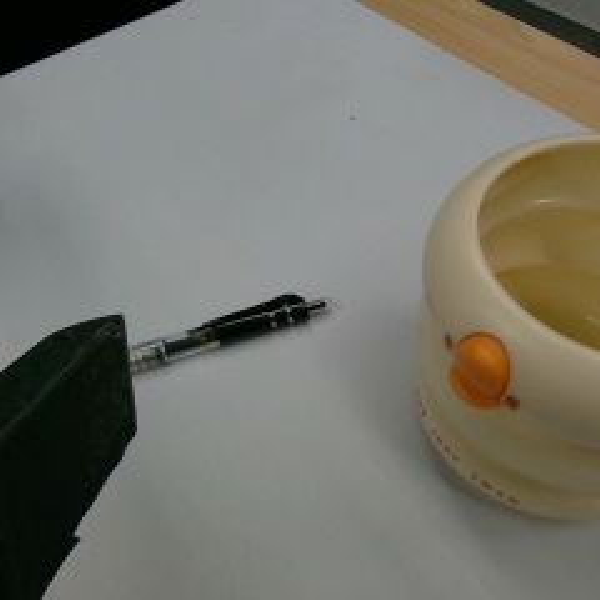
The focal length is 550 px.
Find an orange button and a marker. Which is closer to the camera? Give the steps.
Orange button: at (478, 376), depth ≈ 13.7 cm
Marker: at (288, 311), depth ≈ 24.8 cm
Depths: 13.7 < 24.8
Closer: orange button
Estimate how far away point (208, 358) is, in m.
0.246
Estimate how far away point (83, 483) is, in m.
0.073
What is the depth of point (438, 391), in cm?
17.0
